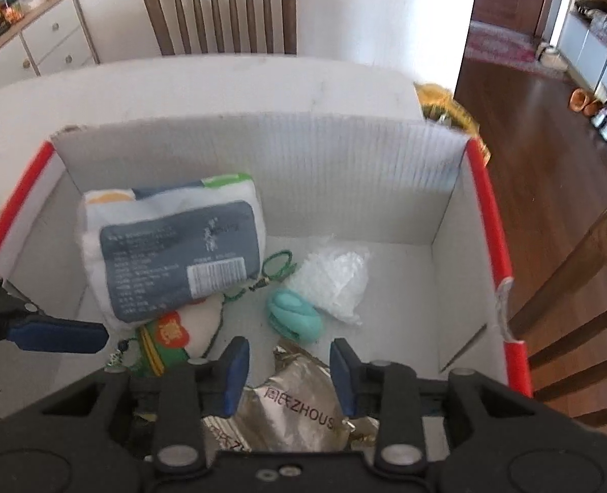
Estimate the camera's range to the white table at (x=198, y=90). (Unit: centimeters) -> 41.6 centimeters from the camera.
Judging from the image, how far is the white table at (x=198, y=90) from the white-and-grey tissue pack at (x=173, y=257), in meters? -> I'd say 0.291 meters.
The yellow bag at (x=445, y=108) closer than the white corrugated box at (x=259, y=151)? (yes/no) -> No
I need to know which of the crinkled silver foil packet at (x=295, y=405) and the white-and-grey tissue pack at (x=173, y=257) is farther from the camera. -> The white-and-grey tissue pack is the farther one.
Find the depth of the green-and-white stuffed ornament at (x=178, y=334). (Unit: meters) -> The green-and-white stuffed ornament at (x=178, y=334) sits about 0.203 meters away.
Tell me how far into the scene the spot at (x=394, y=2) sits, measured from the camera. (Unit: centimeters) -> Its depth is about 92.6 centimeters.
